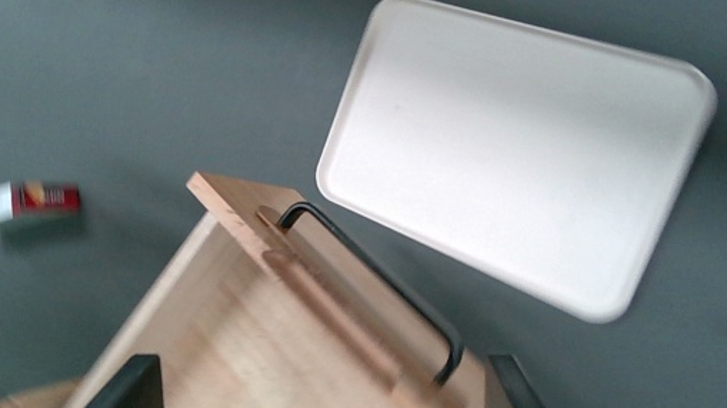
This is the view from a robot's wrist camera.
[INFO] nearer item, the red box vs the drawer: drawer
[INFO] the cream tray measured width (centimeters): 27.1
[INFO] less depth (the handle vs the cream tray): handle
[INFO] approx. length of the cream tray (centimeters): 38.4
